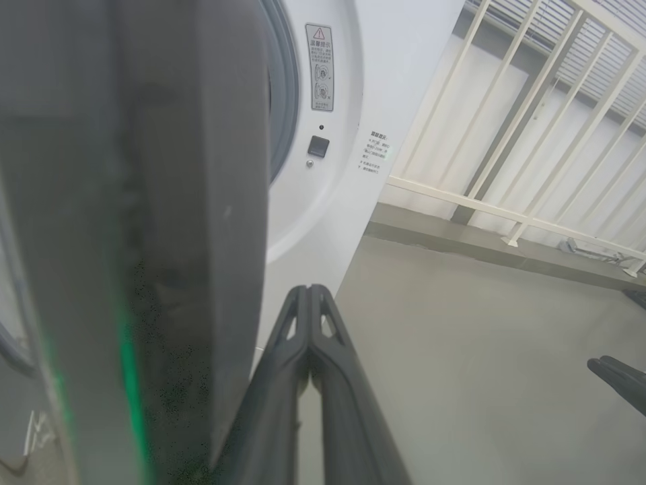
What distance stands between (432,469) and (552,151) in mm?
1248

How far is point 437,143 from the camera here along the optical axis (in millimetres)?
1244

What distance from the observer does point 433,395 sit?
700 millimetres

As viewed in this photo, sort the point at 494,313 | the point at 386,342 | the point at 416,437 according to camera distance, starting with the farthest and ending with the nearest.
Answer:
the point at 494,313
the point at 386,342
the point at 416,437

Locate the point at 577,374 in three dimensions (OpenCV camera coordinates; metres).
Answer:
(0.691, 0.360, 0.902)

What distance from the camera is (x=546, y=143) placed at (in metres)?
1.265

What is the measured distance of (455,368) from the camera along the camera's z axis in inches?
30.93

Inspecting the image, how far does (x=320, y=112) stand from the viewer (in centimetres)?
35.5

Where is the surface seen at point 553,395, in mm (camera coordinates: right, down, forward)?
(561, 372, 812)

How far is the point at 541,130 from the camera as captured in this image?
1235mm

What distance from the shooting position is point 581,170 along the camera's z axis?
1.335m

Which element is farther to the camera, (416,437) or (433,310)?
(433,310)

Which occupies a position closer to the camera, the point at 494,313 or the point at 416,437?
the point at 416,437

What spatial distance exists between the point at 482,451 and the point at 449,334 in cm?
30.7

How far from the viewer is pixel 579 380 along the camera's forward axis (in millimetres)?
886

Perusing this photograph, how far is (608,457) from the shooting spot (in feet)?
2.286

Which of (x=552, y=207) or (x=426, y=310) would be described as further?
(x=552, y=207)

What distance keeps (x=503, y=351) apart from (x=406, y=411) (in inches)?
15.89

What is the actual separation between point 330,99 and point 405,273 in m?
0.826

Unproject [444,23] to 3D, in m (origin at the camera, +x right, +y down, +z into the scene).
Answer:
(0.115, -0.207, 0.307)

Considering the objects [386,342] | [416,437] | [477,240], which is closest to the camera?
[416,437]

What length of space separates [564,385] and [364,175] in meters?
0.852

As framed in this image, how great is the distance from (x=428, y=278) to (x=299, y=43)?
3.033 feet
